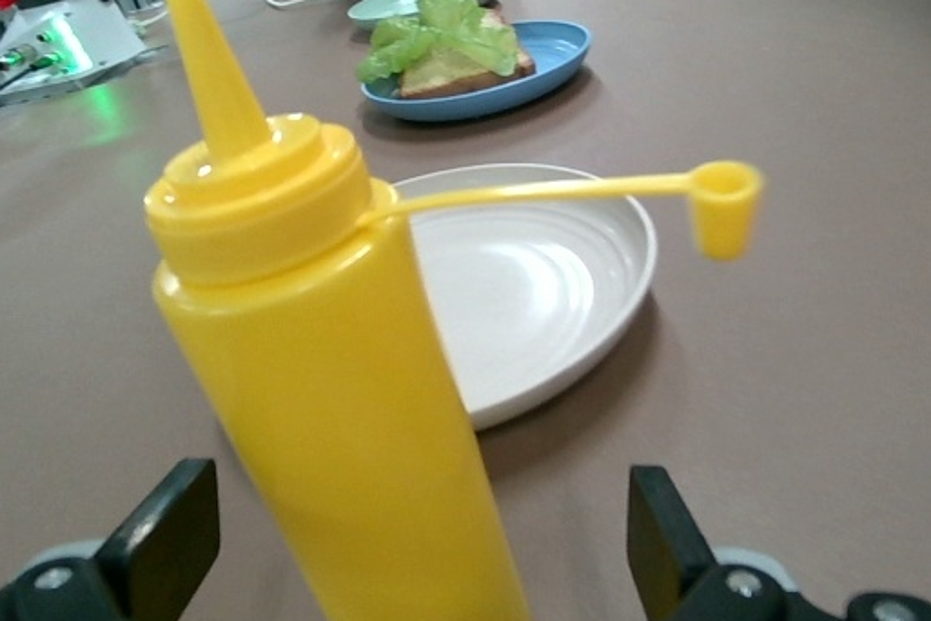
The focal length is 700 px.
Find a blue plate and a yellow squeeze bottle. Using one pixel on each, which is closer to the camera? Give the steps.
Blue plate: at (558, 39), depth ≈ 62.6 cm
Yellow squeeze bottle: at (296, 311), depth ≈ 11.0 cm
Comparison: 11.0 < 62.6
Answer: yellow squeeze bottle
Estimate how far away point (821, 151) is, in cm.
38.3
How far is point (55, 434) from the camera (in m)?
0.313
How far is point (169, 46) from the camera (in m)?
1.114
